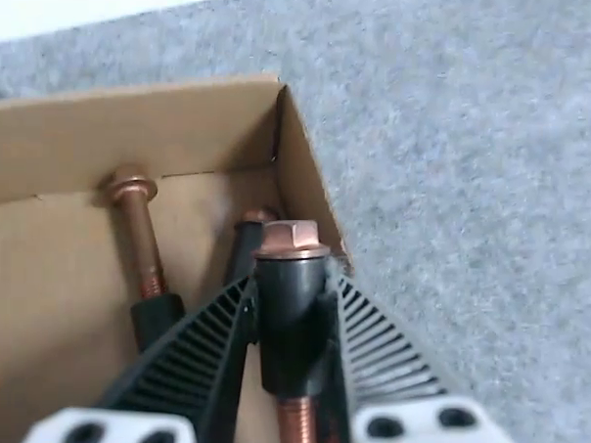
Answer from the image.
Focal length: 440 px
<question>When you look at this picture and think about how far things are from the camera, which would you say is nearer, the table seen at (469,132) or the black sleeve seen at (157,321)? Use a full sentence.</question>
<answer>The table seen at (469,132) and the black sleeve seen at (157,321) differ in depth, and the closer of them is the black sleeve.</answer>
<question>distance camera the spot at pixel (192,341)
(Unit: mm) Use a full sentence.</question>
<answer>The camera sees the spot at pixel (192,341) at a depth of 104 mm.</answer>
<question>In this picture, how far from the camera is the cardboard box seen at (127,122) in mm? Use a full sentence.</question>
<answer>The cardboard box seen at (127,122) lies at roughly 176 mm from the camera.</answer>
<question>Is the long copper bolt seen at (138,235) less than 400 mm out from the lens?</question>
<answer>Yes</answer>
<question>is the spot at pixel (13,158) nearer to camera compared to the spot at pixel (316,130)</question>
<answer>Yes</answer>
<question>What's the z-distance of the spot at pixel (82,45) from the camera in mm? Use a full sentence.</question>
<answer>From the viewpoint of this photo, the spot at pixel (82,45) is 248 mm away.</answer>
